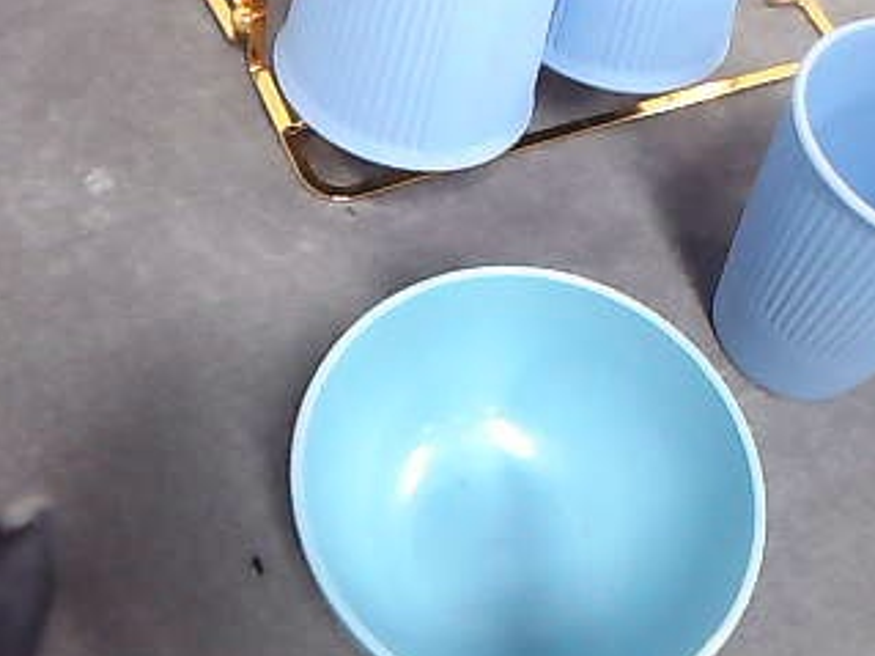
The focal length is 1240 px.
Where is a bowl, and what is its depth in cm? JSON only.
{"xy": [533, 503], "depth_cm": 35.7}
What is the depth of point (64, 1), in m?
0.435
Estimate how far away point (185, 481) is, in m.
0.348
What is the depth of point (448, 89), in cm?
35.1
